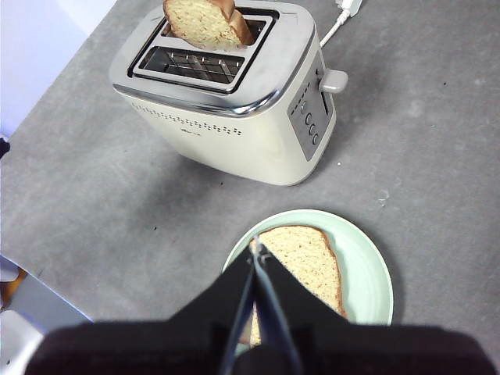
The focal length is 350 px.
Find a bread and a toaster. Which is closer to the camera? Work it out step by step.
Bread: pixel (208, 23), depth ≈ 40.3 cm
Toaster: pixel (247, 111), depth ≈ 34.2 cm
Compare the depths: 34.2 < 40.3
Closer: toaster
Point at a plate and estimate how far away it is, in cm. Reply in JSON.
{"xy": [367, 285], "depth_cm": 39.6}
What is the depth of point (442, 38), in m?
0.517
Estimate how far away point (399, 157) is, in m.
0.457
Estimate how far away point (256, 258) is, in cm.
11.6
